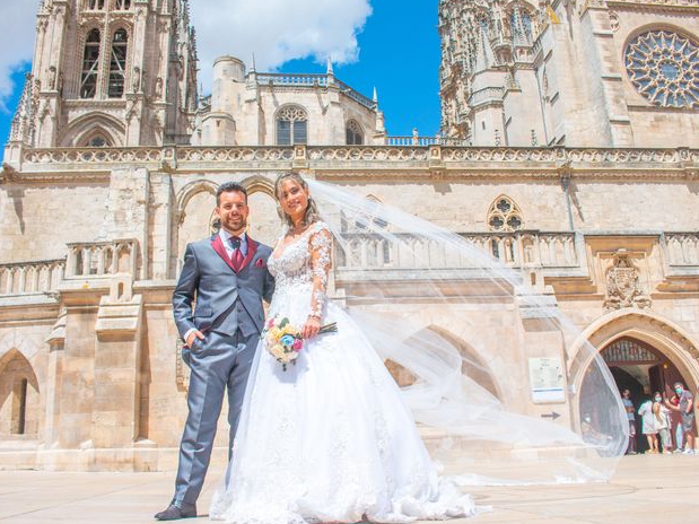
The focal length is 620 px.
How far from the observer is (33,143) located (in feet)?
116

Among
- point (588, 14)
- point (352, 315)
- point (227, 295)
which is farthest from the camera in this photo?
point (588, 14)

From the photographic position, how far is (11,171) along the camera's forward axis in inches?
903

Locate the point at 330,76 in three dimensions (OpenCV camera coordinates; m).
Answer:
(-1.25, -12.14, 40.68)

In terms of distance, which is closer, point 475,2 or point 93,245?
point 93,245

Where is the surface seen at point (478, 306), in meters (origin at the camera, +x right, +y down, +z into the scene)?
(2.41, 0.83, 11.68)

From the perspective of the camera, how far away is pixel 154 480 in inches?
316

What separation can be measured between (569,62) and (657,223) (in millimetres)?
11175

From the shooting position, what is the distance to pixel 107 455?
10.5m

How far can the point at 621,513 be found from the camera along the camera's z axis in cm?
353

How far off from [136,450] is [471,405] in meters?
7.11

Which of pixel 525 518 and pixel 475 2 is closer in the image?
pixel 525 518

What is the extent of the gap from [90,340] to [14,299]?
2.33 meters

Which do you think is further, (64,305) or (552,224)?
(552,224)

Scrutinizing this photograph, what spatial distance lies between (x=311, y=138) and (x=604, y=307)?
2964 centimetres

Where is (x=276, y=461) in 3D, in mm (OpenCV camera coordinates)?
(-446, 1211, 3795)

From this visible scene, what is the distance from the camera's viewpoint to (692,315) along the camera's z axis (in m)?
12.3

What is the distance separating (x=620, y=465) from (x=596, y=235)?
518cm

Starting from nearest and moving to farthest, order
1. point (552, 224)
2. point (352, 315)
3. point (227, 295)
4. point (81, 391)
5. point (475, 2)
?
point (227, 295) → point (352, 315) → point (81, 391) → point (552, 224) → point (475, 2)

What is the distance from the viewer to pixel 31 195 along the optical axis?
23.3 meters

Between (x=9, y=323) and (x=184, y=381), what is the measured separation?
159 inches

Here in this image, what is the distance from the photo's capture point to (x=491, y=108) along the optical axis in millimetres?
36474

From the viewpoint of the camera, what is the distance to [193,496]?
3.87m
